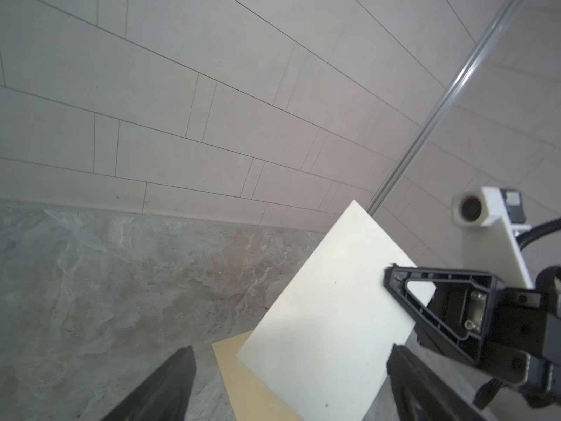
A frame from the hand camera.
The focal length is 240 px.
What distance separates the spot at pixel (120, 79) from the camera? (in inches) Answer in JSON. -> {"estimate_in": 18.1}
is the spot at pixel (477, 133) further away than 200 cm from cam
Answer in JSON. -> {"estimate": false}
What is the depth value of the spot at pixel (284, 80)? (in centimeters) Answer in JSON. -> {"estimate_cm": 57.4}
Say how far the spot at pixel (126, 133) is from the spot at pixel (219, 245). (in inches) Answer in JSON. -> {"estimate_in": 11.9}
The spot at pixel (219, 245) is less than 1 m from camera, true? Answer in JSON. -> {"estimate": true}
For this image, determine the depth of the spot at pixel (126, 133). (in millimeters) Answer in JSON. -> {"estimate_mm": 510}
